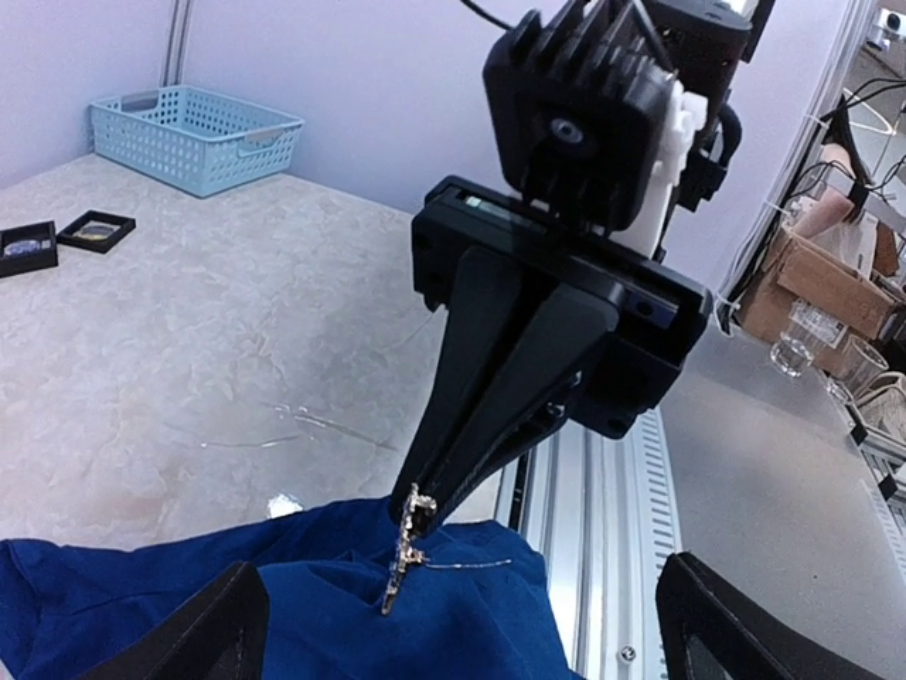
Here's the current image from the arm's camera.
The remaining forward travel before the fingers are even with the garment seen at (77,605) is 3.5 cm.
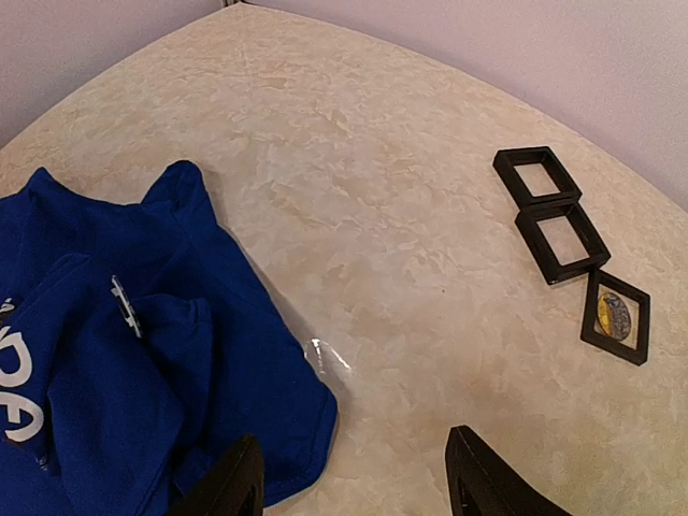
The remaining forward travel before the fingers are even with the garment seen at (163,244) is 19.6 cm.
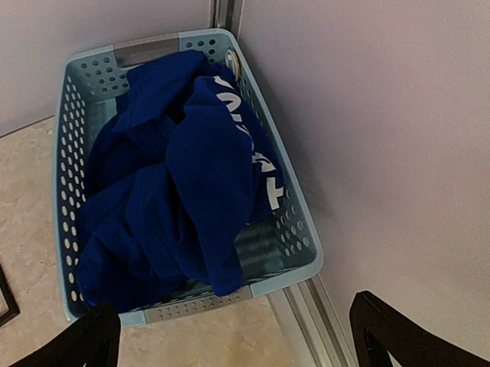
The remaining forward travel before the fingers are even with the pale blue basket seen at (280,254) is 15.4 cm.
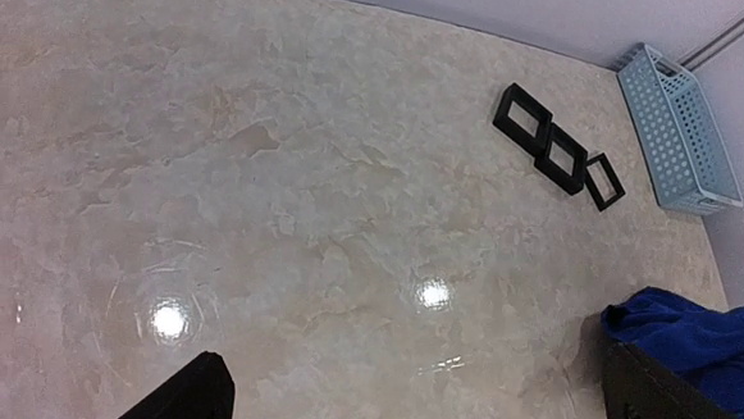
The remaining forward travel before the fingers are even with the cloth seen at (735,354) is 10.2 cm.
